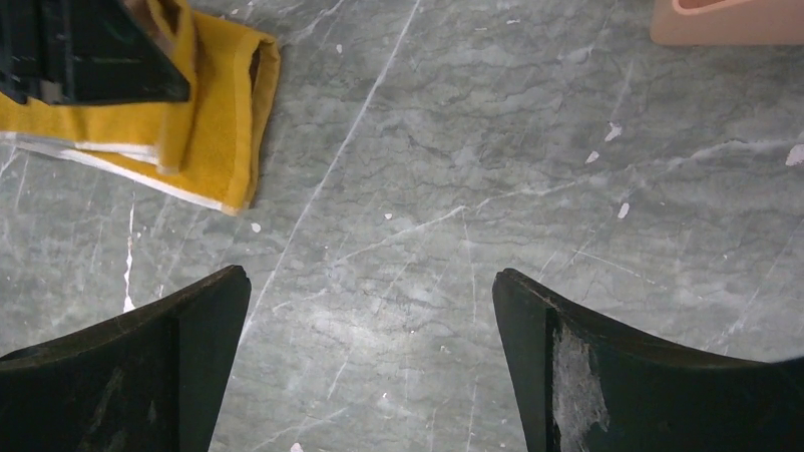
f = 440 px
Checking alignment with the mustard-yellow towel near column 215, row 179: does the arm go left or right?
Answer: Left
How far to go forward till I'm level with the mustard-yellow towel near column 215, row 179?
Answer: 12.6 centimeters
